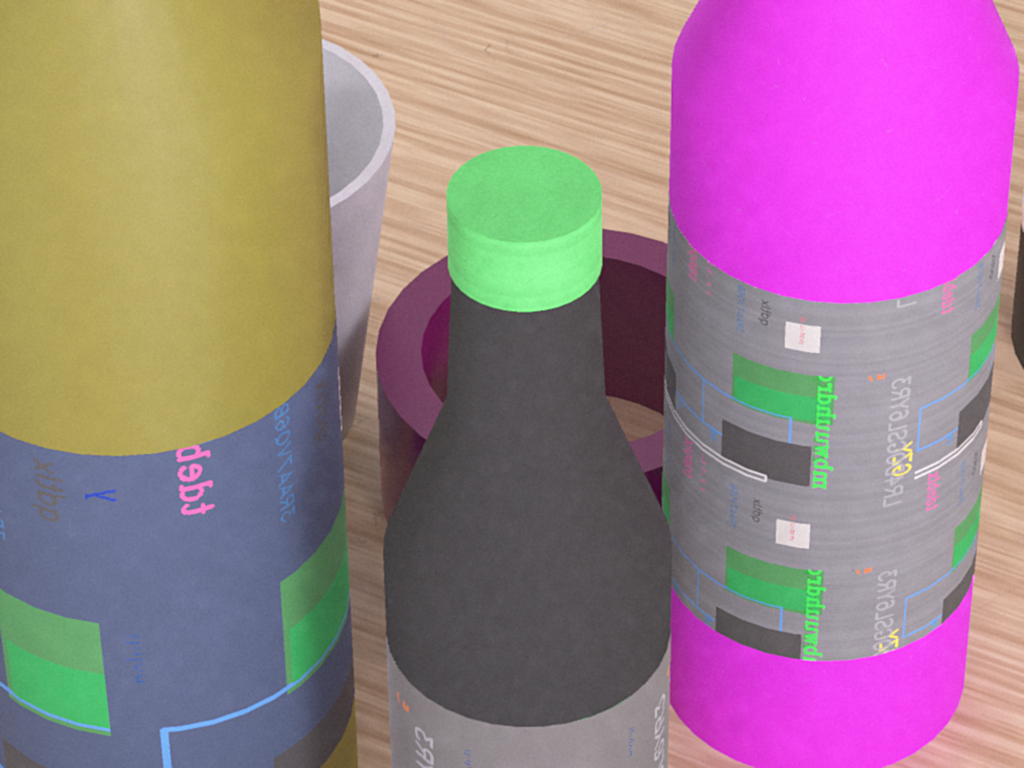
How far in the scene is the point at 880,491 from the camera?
3.013 feet

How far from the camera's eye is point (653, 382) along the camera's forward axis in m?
1.07

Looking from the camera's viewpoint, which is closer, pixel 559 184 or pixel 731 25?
pixel 559 184

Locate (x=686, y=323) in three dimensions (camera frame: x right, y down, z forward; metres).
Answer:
(0.039, -0.014, 0.912)

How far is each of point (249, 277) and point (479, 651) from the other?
8.9 cm

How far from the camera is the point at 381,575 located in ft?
3.39

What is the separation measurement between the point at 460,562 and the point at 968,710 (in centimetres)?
22.5

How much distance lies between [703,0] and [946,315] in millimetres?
88

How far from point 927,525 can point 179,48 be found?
0.783 feet

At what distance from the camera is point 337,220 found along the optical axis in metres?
1.00

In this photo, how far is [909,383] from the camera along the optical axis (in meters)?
0.90

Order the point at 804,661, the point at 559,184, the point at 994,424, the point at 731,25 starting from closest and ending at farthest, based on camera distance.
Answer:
the point at 559,184, the point at 731,25, the point at 804,661, the point at 994,424

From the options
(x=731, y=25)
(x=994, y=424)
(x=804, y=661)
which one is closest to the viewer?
(x=731, y=25)

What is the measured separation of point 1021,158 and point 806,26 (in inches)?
12.72

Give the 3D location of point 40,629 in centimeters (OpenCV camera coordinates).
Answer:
(-10.2, 5.3, 87.8)

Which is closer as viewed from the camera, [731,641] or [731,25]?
[731,25]

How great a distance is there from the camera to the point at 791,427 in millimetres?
906

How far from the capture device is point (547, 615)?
2.667ft

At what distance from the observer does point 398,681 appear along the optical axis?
84.6cm

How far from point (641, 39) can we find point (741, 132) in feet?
1.14

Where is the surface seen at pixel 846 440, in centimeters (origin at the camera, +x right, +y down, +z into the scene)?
(7.5, 1.3, 90.6)

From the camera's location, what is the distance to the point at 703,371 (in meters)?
0.91
